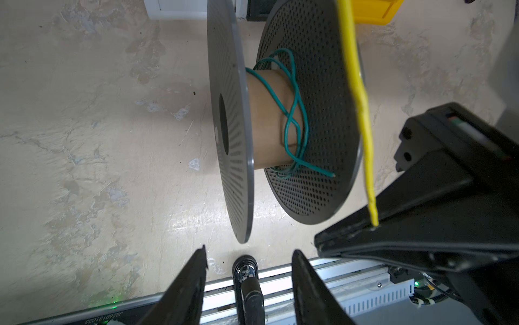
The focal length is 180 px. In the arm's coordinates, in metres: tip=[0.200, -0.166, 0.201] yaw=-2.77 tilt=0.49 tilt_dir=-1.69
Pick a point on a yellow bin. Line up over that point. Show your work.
Yellow bin: pixel (372, 11)
Going straight down, the gripper lands at: (216, 188)
Error right in the picture ≈ 0.236 m
Error up in the picture ≈ 0.254 m
Picture right, in the arm's axes = (cos(yaw), sin(yaw)) = (cos(-2.77), sin(-2.77)) = (-0.932, -0.363)
Picture up, in the arm's axes = (-sin(yaw), cos(yaw)) = (0.363, -0.932)
Move = error right · picture right + error up · picture up = 0.236 · (-0.932, -0.363) + 0.254 · (0.363, -0.932) = (-0.128, -0.322) m
Target = tip + move = (0.200, -0.166) + (-0.128, -0.322) = (0.072, -0.488) m
Distance to move = √((-0.128)² + (-0.322)²) = 0.347 m
Lined up before the move (within 0.02 m)? 0.347 ≥ 0.02, so no
